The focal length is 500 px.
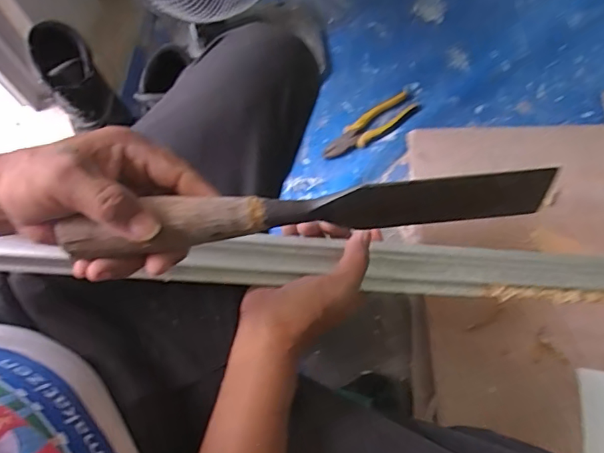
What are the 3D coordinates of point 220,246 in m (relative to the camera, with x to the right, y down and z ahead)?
(-0.072, 0.017, 0.439)

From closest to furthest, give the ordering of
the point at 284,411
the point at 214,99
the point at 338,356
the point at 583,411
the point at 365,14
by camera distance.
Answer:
the point at 284,411 < the point at 214,99 < the point at 583,411 < the point at 338,356 < the point at 365,14

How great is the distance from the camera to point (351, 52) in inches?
42.19

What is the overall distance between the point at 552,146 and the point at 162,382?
0.77 m

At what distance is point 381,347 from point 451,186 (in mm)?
549

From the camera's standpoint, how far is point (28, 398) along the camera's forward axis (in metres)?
0.30

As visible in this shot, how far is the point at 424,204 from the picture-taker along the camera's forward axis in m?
0.33

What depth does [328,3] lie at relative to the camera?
110.9 cm

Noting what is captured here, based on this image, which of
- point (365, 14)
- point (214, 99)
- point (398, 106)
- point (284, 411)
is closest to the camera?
point (284, 411)

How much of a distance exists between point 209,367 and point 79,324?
0.12 meters

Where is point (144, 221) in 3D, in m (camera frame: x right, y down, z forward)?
(-0.095, -0.003, 0.300)

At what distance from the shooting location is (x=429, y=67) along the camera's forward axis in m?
1.05

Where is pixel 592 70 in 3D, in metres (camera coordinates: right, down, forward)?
(0.595, -0.319, 1.020)

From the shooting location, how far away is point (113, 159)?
1.061ft

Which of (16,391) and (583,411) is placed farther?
(583,411)

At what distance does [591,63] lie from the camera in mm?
1026

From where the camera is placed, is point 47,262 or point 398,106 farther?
point 398,106

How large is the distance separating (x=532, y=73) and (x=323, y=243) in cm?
80.3

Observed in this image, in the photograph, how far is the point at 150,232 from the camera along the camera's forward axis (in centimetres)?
30.4

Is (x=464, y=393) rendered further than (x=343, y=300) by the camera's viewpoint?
Yes

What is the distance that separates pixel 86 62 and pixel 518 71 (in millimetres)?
841

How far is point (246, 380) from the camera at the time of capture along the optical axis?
37.9cm

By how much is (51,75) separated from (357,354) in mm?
699
